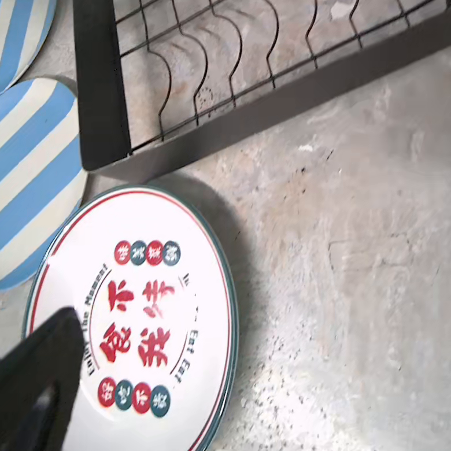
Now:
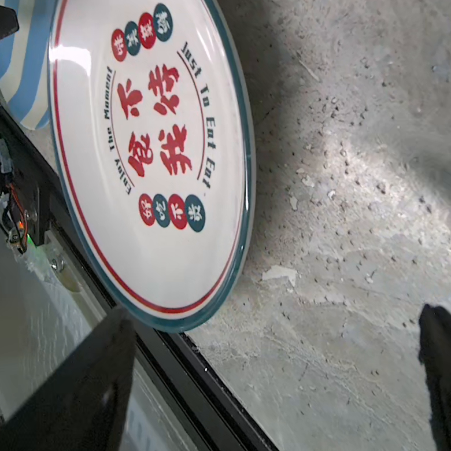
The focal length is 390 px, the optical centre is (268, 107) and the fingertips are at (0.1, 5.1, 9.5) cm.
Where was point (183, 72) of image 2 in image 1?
[179, 292]
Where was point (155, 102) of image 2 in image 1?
[146, 306]
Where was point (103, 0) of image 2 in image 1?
[122, 218]
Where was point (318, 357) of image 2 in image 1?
out of view
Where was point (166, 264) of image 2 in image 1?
[117, 443]
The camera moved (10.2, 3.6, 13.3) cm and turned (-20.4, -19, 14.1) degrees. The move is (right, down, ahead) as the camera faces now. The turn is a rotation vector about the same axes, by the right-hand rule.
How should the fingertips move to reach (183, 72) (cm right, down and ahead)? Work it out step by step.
In image 1: (179, 292)
Lens distortion: small
Without the rotation = (179, 292) rotated by (20.4, 19, -14.1) degrees = (339, 140)
Parallax in x = 339 − 183 = 156 px
Pixels from centre = 339 − 268 = 71 px
Depth = (focal length × move right − pixels from centre × move ahead) / parallax = (390 × 10.2 − 71 × 13.3) / 156 = (3978 − 944.3) / 156 = 3033.7 / 156 = 19.4 cm
Right of the camera ≈ -4.2 cm
Down from the camera ≈ -1.6 cm
From the fingertips = (right, down, depth) − fingertips = (-4.2, -1.6, 19.4) − (0.1, 5.1, 9.5) = (-4.3, -6.7, 9.9) cm
Would closing now pinch that exact spot? no
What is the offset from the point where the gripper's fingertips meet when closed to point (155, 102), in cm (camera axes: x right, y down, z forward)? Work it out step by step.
In image 1: (146, 306)
Lens distortion: small
Without the rotation = (146, 306) rotated by (20.4, 19, -14.1) degrees = (314, 155)
Parallax in x = 314 − 155 = 159 px
Pixels from centre = 314 − 268 = 46 px
Depth = (focal length × move right − pixels from centre × move ahead) / parallax = (390 × 10.2 − 46 × 13.3) / 159 = (3978 − 611.8) / 159 = 3366.2 / 159 = 21.2 cm
Right of the camera = (x − centre x) × depth / focal length = (155 − 268) × 21.2 / 390 = -6.1 cm
Down from the camera = (y − centre y) × depth / focal length = (102 − 107) × 21.2 / 390 = -0.3 cm
From the fingertips = (right, down, depth) − fingertips = (-6.1, -0.3, 21.2) − (0.1, 5.1, 9.5) = (-6.2, -5.4, 11.7) cm
Would closing now pinch that exact spot? no
